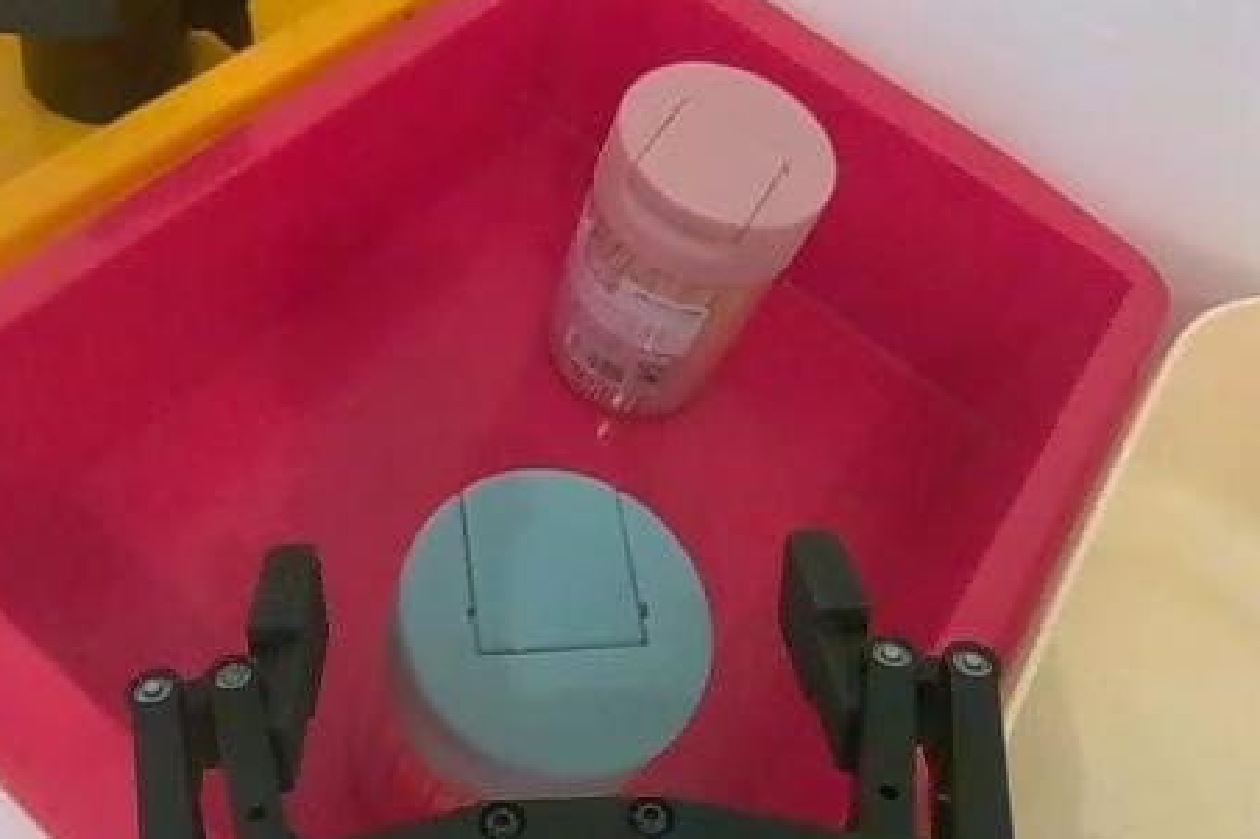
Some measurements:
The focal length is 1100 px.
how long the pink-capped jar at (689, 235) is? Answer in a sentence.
Measured along its longest side, the pink-capped jar at (689, 235) is about 3.5 inches.
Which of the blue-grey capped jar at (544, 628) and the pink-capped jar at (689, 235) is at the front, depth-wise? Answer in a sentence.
Measured from the camera, the closer of the blue-grey capped jar at (544, 628) and the pink-capped jar at (689, 235) is the blue-grey capped jar.
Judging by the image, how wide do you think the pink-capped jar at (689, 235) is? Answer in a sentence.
The real-world width of the pink-capped jar at (689, 235) is close to 1.8 inches.
